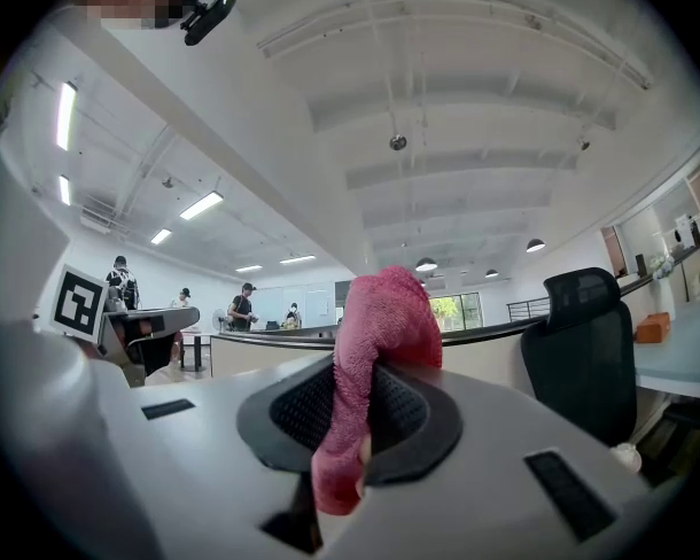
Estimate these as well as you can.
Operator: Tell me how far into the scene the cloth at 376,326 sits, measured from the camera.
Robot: 0.09m
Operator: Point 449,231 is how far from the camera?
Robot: 4.40m
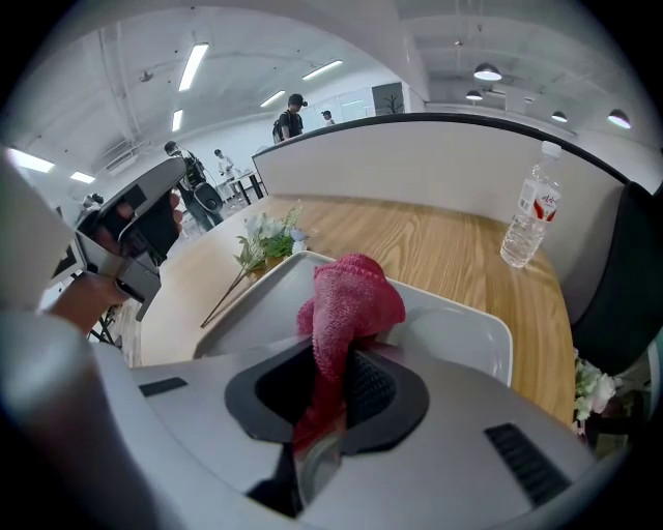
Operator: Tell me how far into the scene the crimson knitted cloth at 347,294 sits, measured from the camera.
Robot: 0.10m
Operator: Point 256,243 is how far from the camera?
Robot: 0.33m
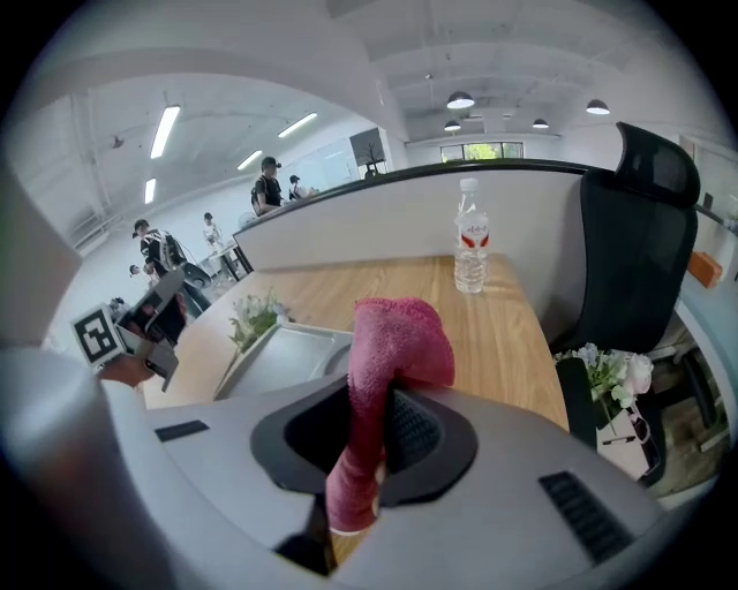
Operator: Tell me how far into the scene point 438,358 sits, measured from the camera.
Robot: 0.10m
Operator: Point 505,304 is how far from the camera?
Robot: 0.30m
